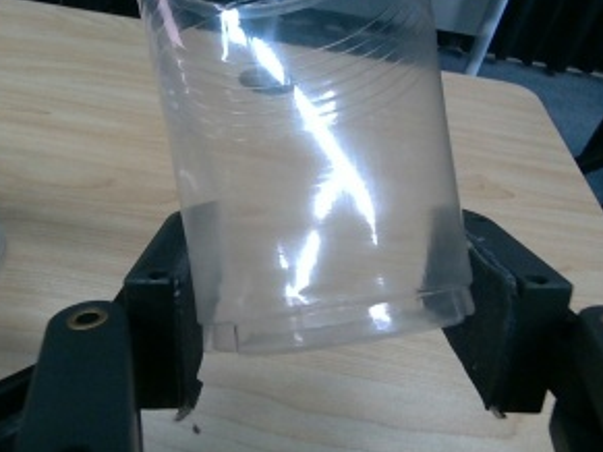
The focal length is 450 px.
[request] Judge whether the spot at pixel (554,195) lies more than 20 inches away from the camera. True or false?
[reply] false
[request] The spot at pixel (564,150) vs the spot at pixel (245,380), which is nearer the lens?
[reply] Should be the spot at pixel (245,380).
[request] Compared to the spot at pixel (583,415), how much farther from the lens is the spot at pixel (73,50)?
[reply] Roughly 12.4 inches.
